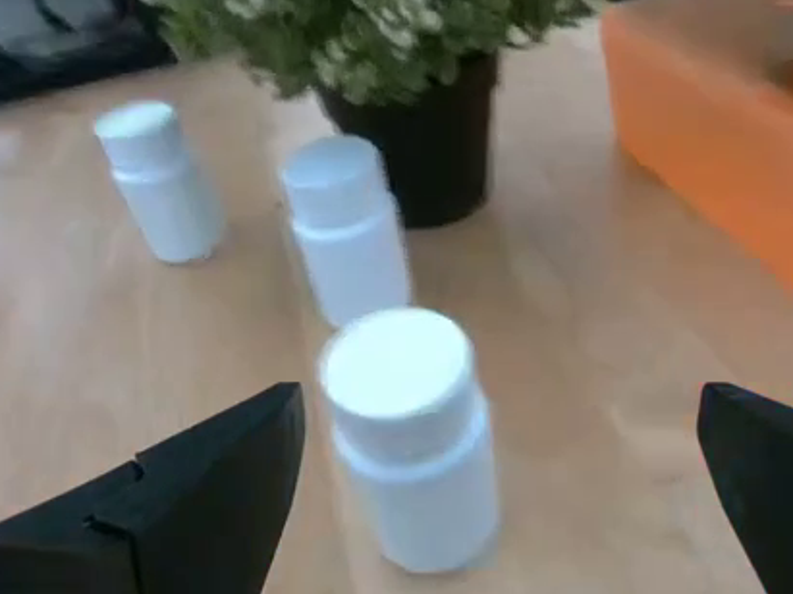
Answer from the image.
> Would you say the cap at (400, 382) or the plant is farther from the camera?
The plant.
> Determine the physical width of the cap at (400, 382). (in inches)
Approximately 1.3 inches.
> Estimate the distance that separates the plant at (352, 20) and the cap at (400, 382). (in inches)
Approximately 4.5 inches.
